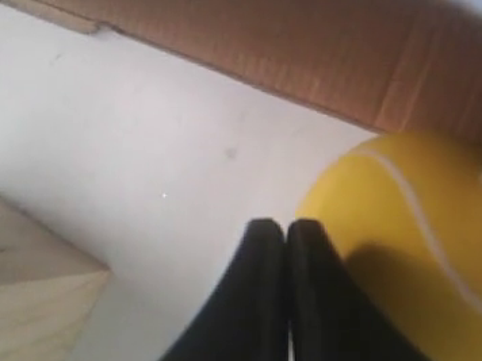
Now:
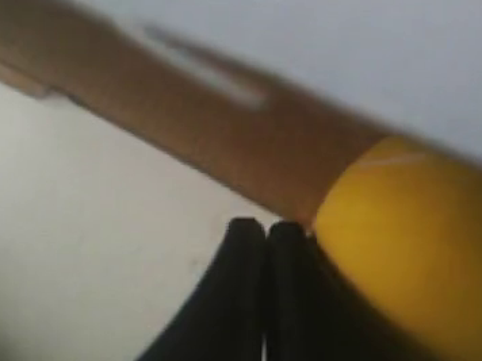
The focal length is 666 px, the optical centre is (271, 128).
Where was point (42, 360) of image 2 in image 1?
[122, 246]
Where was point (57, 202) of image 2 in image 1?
[119, 118]
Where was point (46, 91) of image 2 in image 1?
[96, 26]
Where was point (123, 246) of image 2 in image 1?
[175, 147]
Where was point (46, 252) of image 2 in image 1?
[115, 160]
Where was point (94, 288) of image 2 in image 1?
[155, 185]
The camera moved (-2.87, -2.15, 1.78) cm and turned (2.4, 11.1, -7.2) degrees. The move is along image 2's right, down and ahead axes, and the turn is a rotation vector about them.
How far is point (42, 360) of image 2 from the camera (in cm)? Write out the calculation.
Same point in image 1: (122, 246)
Lens distortion: small
With the camera's turn undone = (122, 246) rotated by (-2.4, -11.1, 7.2) degrees = (-40, 254)
Parallax in y = 254 - 360 = -106 px
Pixels from centre = 254 - 128 = 126 px
Depth = (focal length * move down - pixels from centre * move ahead) / parallax = (666 * (-2.15) - 126 * 1.78) / (-106) = (-1431.9 - 224.28) / (-106) = -1656.18 / (-106) = 15.6 cm
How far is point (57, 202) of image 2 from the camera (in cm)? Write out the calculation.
Same point in image 1: (119, 118)
Lens distortion: small
With the camera's turn undone = (119, 118) rotated by (-2.4, -11.1, 7.2) degrees = (-24, 117)
Parallax in y = 117 - 202 = -85 px
Pixels from centre = 117 - 128 = -11 px
Depth = (focal length * move down - pixels from centre * move ahead) / parallax = (666 * (-2.15) - (-11) * 1.78) / (-85) = (-1431.9 - (-19.58)) / (-85) = -1412.32 / (-85) = 16.6 cm
